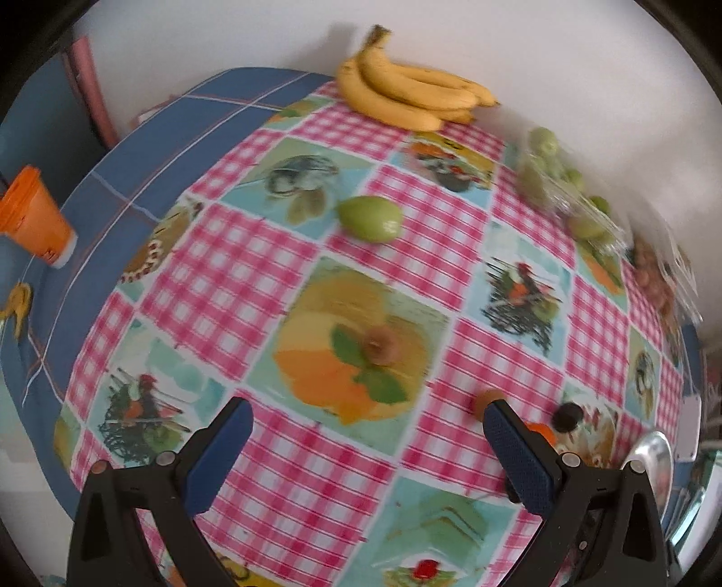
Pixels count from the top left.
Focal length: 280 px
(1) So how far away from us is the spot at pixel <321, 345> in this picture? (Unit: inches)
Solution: 7.6 inches.
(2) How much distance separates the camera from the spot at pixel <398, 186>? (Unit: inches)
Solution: 9.9 inches.
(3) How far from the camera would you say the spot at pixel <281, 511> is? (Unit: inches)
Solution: 5.8 inches.
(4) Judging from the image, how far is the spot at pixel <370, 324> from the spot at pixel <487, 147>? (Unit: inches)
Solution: 12.4 inches.
